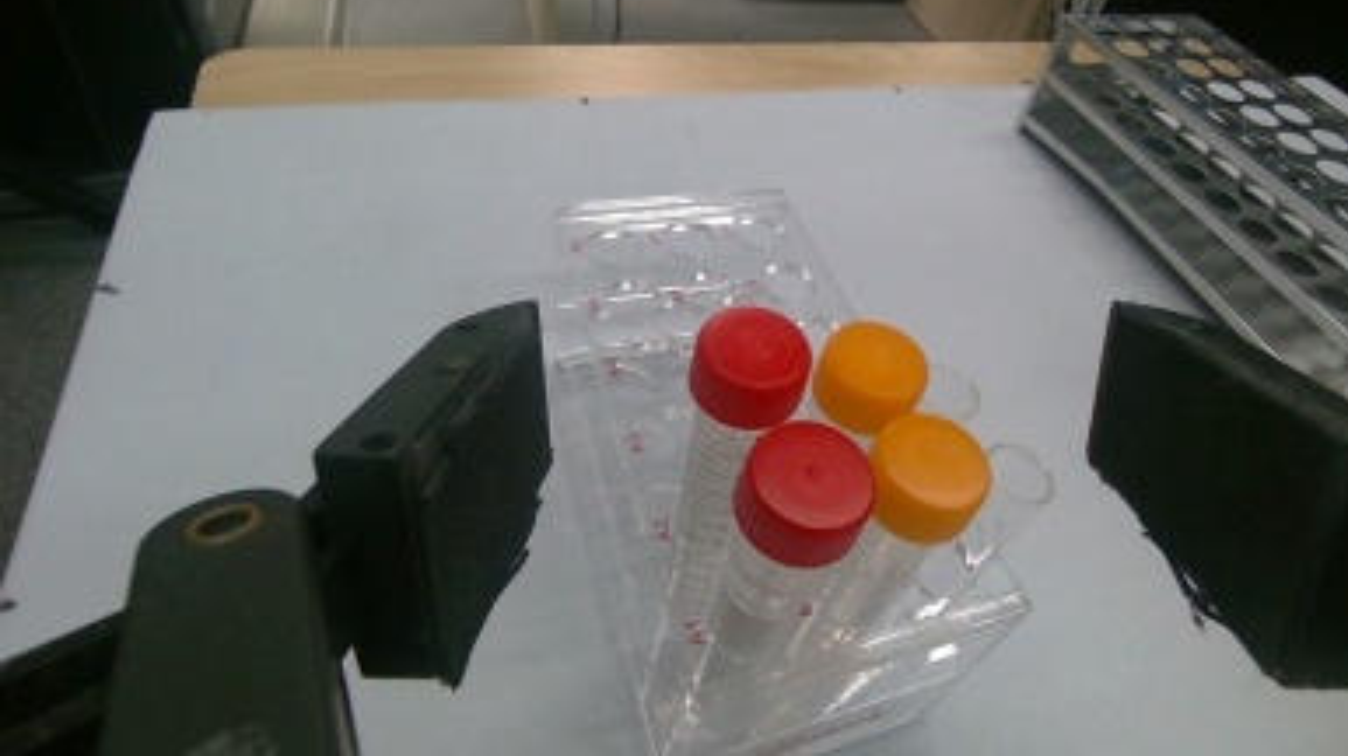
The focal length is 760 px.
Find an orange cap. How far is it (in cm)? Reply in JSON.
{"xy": [929, 460], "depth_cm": 12.9}
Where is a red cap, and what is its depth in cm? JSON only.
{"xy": [807, 484], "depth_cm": 11.5}
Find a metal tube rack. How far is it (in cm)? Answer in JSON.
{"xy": [1321, 239], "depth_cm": 33.5}
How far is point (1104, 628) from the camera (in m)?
0.24
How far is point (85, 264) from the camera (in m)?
1.14
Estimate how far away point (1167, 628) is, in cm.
24.9
